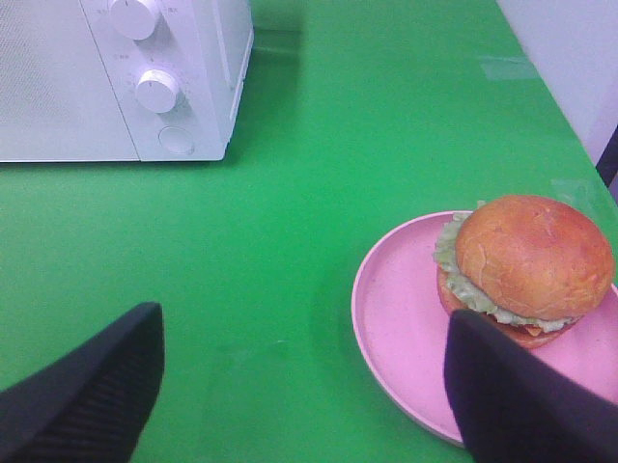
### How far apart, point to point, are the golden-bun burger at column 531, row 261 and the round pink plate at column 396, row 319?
12.1cm.

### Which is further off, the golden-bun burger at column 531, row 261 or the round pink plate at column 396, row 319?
The round pink plate.

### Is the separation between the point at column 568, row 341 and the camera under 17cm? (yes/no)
No.

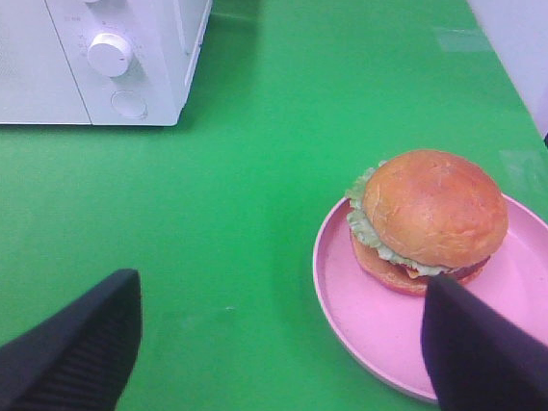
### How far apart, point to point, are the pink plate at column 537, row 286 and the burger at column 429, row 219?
13.3cm.

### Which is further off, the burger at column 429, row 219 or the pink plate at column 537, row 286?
The pink plate.

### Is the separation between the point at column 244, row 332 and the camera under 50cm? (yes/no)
Yes.

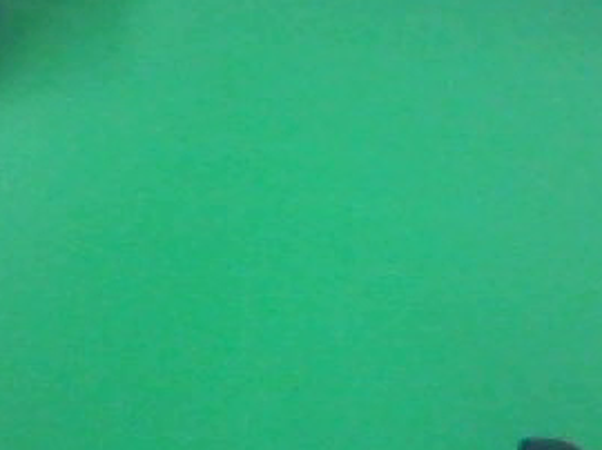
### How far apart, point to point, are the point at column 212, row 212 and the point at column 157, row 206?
2.5cm.

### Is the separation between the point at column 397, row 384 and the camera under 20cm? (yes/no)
No.

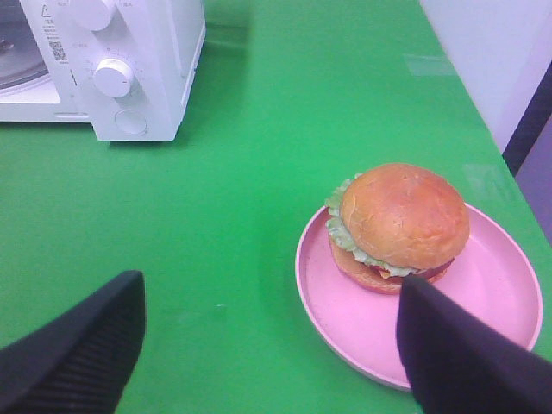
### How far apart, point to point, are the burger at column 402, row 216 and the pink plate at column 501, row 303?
13.6cm.

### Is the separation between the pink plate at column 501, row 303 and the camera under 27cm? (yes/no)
No.

